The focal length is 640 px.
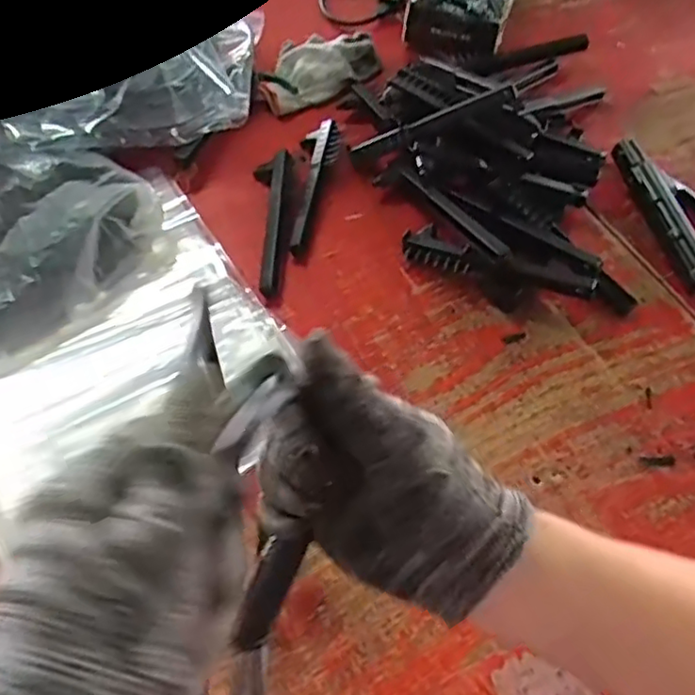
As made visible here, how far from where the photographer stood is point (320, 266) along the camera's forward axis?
0.61 meters

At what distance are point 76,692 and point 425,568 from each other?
0.14 metres

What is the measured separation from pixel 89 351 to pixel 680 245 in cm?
55.8

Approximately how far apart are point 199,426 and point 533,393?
41.9cm

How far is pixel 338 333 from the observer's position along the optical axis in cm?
57.9

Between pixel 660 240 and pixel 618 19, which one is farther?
pixel 618 19

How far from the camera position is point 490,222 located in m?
0.63

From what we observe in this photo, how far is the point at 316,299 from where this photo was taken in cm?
59.3

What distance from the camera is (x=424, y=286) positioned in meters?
0.60

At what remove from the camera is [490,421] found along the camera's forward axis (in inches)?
20.90

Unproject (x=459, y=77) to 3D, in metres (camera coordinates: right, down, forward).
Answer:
(0.125, -0.303, 0.713)

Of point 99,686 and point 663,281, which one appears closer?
point 99,686

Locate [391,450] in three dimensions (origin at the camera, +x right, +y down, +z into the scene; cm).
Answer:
(1.6, 3.8, 23.7)

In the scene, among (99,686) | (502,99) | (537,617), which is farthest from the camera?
(502,99)

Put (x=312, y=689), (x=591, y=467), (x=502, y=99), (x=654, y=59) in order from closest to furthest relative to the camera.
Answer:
(x=312, y=689) < (x=591, y=467) < (x=502, y=99) < (x=654, y=59)

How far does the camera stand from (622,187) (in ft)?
2.19

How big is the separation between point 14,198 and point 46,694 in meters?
0.54

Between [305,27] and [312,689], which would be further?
[305,27]

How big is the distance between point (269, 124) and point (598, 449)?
0.50 m

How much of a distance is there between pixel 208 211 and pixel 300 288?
0.14 meters

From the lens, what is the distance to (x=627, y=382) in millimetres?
556

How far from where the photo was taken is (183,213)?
651 mm

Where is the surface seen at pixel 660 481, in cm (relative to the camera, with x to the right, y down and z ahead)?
(25.0, 10.7, 50.8)
